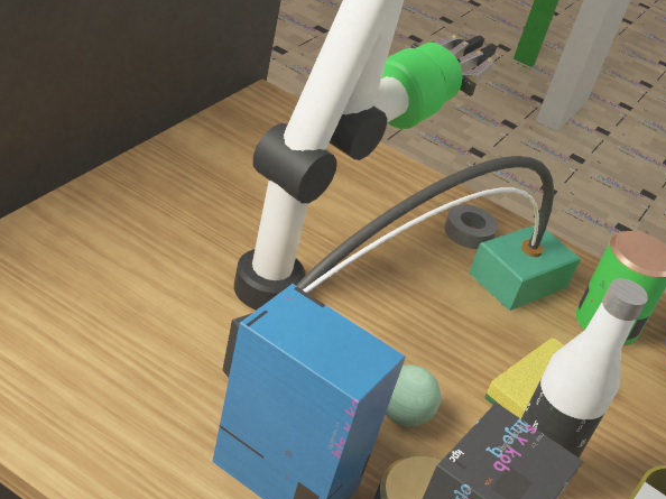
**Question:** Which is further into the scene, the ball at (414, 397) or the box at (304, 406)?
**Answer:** the ball

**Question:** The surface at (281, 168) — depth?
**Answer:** roughly 86.6 cm

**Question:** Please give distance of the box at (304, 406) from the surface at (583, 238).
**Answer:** roughly 232.3 cm

